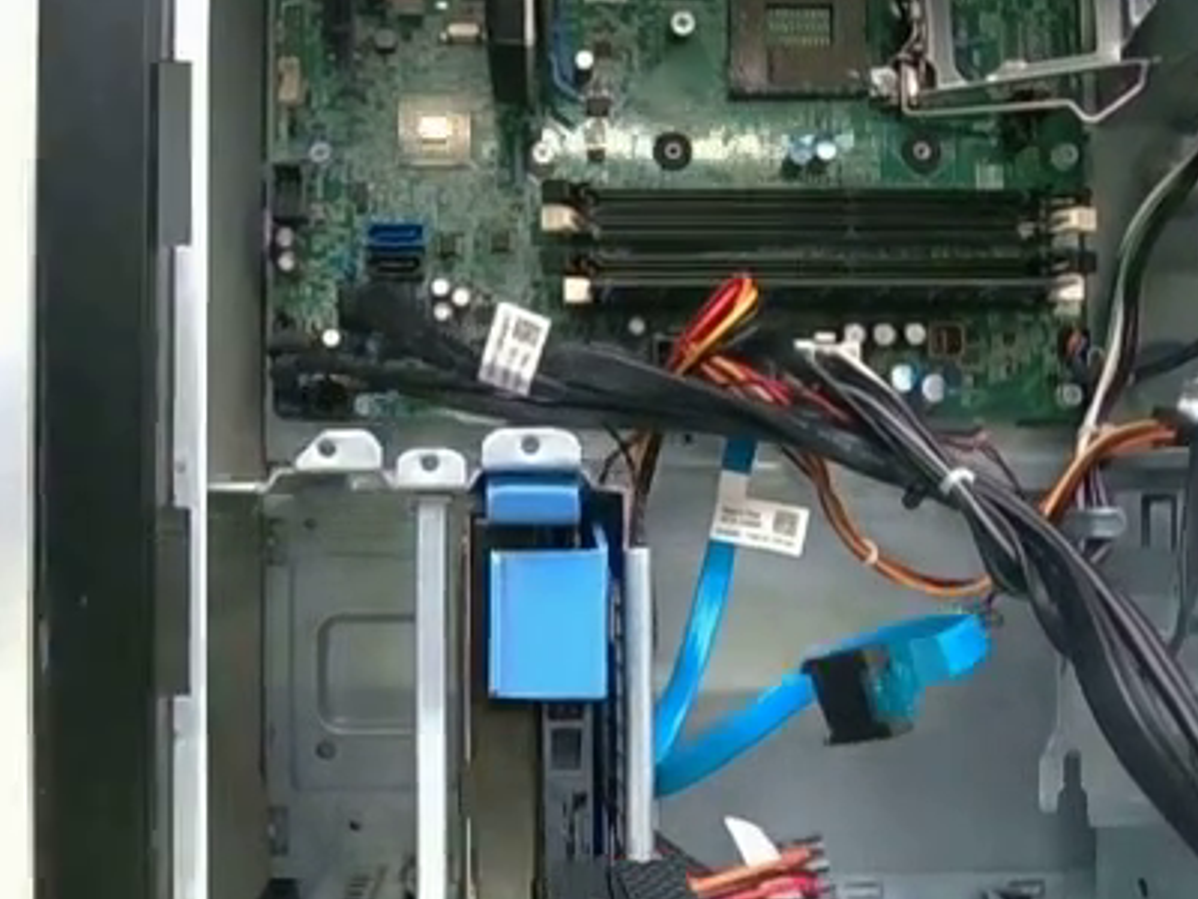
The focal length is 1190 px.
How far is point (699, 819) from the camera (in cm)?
36.9
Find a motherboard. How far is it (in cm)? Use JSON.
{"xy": [612, 19], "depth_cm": 35.7}
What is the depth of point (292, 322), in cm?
34.6
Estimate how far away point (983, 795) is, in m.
0.368
